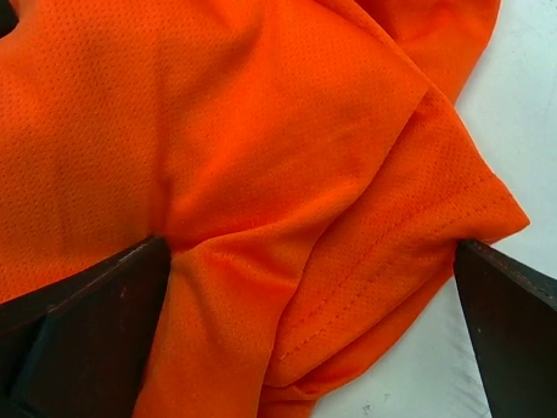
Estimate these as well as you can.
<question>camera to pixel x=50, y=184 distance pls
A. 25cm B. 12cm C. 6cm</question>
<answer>B</answer>
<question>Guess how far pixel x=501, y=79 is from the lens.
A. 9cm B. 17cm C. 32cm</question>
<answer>B</answer>
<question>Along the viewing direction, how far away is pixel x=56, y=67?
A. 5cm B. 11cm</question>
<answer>B</answer>
